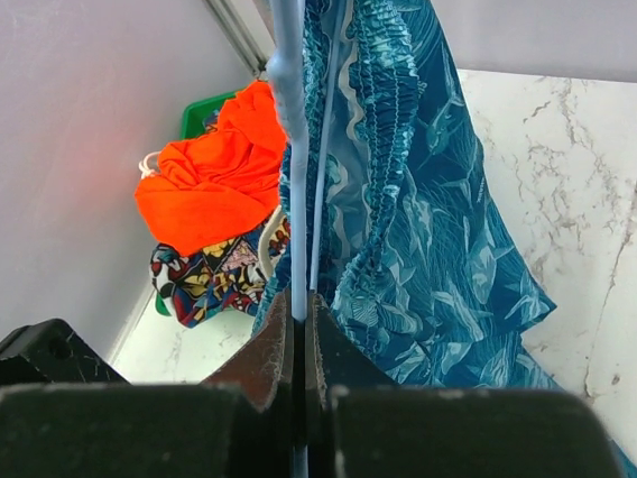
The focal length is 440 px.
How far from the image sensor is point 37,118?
546 millimetres

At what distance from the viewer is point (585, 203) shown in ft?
1.713

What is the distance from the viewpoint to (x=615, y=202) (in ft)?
1.678

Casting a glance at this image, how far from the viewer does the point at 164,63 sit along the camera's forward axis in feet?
2.260

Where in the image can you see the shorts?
(400, 196)

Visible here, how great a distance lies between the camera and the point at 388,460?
3.1cm

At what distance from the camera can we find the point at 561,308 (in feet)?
1.600

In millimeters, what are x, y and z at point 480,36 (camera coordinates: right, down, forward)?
(221, -276, 601)

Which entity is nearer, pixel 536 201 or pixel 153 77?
pixel 536 201

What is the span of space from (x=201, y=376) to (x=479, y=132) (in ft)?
1.681

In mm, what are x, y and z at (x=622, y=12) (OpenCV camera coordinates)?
(341, -254, 498)

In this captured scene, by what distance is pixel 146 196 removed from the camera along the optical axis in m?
0.626

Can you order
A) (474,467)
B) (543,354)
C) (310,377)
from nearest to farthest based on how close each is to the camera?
1. (474,467)
2. (310,377)
3. (543,354)

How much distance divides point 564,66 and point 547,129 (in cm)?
9.4

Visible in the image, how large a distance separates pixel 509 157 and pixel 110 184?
57.5cm

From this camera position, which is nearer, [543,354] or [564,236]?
[543,354]

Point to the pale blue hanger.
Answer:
(286, 107)

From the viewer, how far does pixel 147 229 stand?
74.6 cm

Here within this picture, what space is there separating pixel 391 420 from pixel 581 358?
52.0cm
